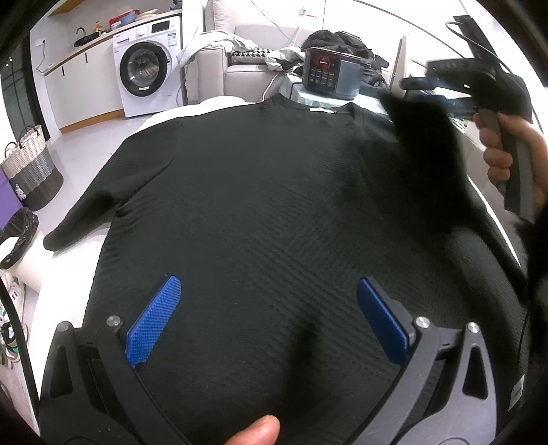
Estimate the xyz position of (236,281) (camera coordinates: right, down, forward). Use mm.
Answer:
(-30, 64, 200)

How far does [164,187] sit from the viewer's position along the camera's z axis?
0.888ft

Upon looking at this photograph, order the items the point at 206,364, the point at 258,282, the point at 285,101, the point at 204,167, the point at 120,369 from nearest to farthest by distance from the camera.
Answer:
the point at 120,369 → the point at 206,364 → the point at 258,282 → the point at 204,167 → the point at 285,101

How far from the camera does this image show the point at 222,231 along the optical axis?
0.776ft

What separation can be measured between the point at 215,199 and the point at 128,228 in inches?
4.65

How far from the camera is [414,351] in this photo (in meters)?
0.05

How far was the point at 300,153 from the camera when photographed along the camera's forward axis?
1.142 feet

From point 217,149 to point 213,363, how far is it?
12.46 inches

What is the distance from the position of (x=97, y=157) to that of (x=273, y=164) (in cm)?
200.6

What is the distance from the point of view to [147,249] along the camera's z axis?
0.661 ft

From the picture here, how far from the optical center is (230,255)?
218mm

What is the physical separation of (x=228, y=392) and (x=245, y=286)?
0.10m

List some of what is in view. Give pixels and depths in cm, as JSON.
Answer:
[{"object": "black T-shirt", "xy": [260, 205], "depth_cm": 26.9}]

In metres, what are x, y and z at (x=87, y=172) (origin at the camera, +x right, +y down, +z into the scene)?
(-1.551, -0.383, 1.303)

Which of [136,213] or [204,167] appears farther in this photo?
[204,167]

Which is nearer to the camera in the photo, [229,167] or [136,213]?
[136,213]

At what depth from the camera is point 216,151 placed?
0.34 m

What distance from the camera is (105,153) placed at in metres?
1.49
